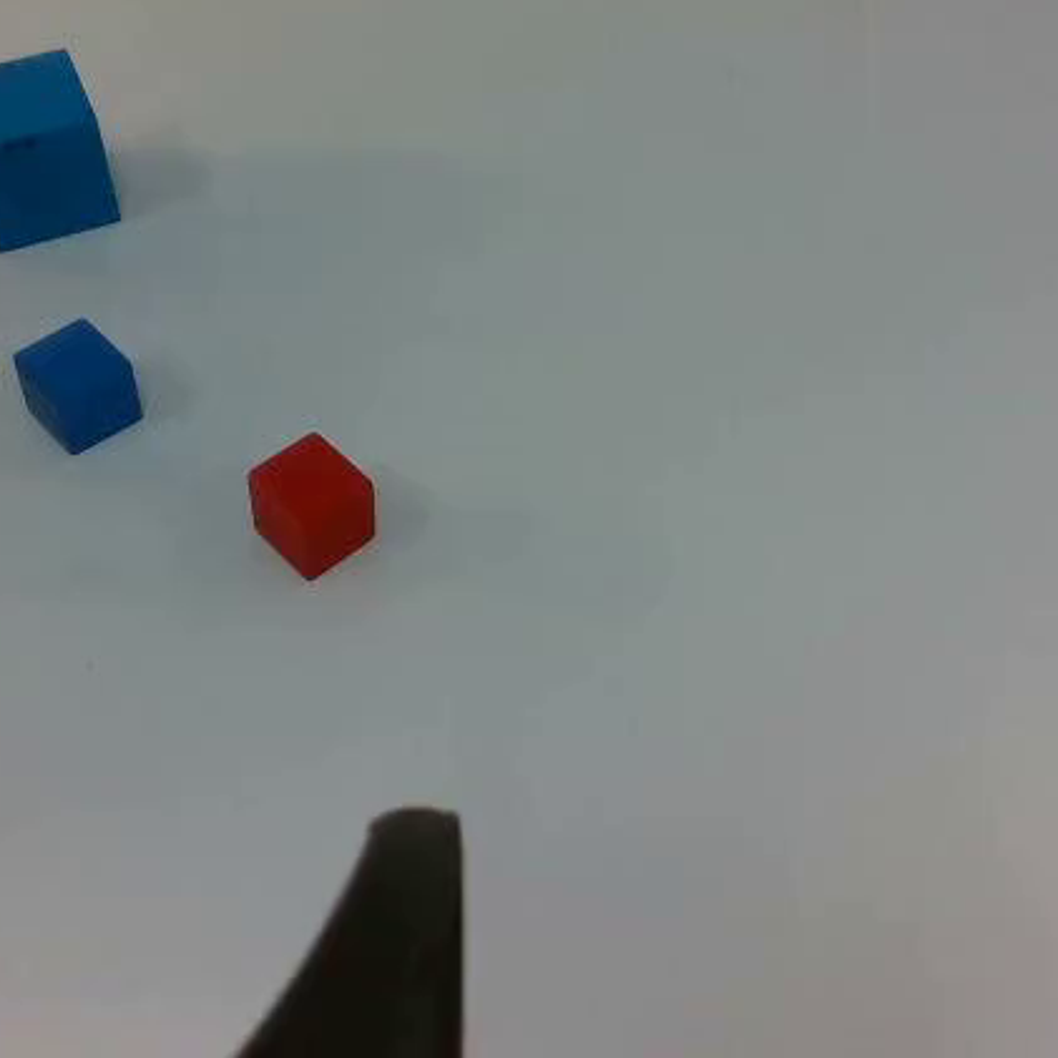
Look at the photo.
Query: The large blue block near (31, 147) — depth?
Result: about 57 centimeters
Query: Not the length, the width: how wide is the red block near (310, 503)?
Result: about 4 centimeters
Query: What's the range from the camera to the red block near (310, 503)?
Result: about 47 centimeters
